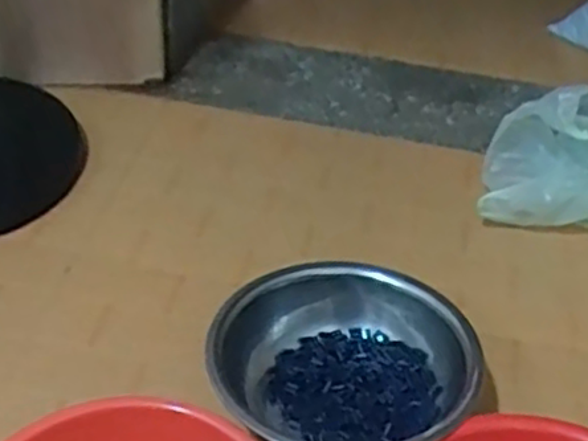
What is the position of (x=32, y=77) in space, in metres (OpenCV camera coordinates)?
(-0.499, -0.272, 1.507)

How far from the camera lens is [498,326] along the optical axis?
129.5cm

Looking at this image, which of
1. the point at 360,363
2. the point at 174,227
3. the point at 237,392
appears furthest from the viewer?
the point at 174,227

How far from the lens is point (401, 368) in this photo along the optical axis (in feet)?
3.39

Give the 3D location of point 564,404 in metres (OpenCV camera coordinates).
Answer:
(0.381, 0.259, 1.088)

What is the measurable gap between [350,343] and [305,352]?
6.2 centimetres

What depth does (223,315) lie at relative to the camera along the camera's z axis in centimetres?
96.5

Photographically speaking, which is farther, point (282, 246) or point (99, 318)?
point (282, 246)

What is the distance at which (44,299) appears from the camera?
1.09 m

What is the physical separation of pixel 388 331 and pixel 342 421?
0.15 m

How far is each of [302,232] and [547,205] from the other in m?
0.39

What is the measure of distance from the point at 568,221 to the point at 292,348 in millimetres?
529

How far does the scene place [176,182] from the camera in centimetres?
130.5

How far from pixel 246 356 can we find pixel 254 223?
0.998 feet

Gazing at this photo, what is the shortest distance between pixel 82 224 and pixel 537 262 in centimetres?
73.2

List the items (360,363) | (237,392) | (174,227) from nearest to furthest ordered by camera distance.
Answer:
1. (237,392)
2. (360,363)
3. (174,227)

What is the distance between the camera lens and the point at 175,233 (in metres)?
1.20

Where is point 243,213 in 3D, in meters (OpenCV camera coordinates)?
(-0.081, -0.010, 1.241)

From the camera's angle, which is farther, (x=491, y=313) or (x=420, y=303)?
(x=491, y=313)

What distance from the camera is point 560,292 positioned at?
50.81 inches

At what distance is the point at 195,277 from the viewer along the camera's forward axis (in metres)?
1.12

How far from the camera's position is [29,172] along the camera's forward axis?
120.1cm

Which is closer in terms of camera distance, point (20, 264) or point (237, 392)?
point (237, 392)
